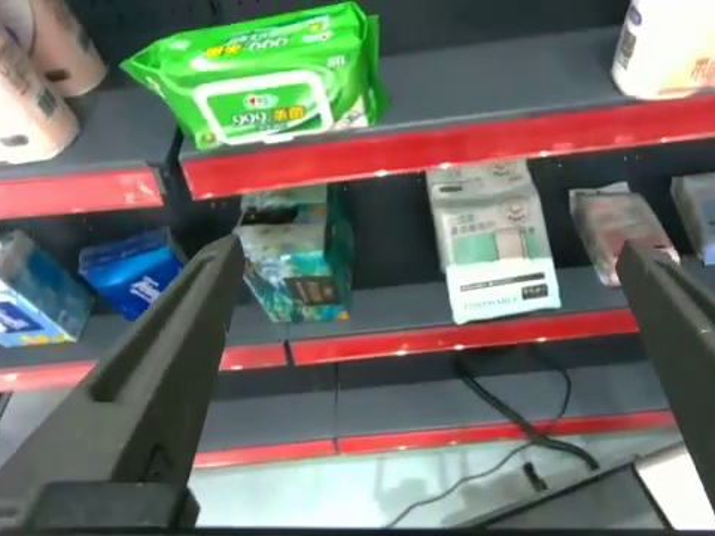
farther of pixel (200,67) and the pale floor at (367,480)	The pale floor at (367,480).
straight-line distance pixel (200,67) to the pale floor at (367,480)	99.1 cm.
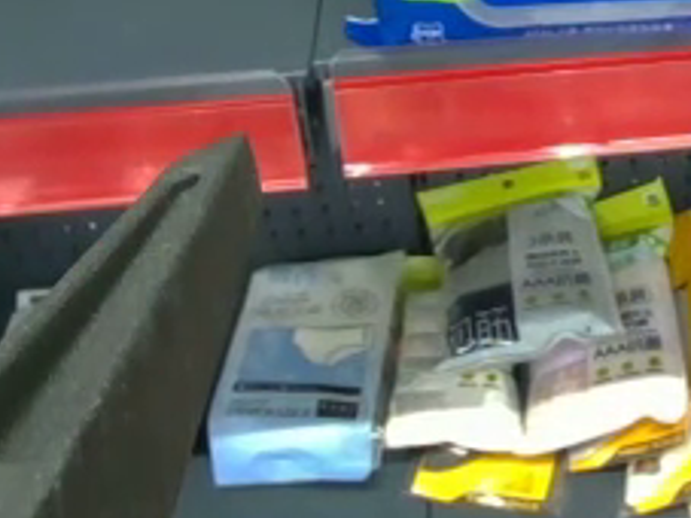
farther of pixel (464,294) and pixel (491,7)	Pixel (464,294).
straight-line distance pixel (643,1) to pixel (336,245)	50.4 cm.
